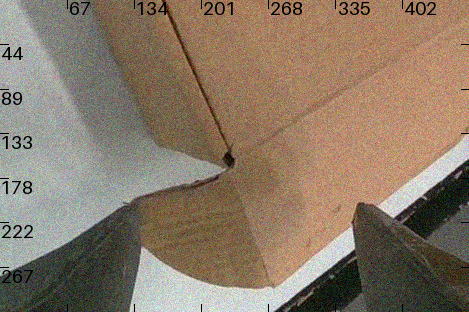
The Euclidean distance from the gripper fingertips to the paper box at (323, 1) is 6.9 cm.
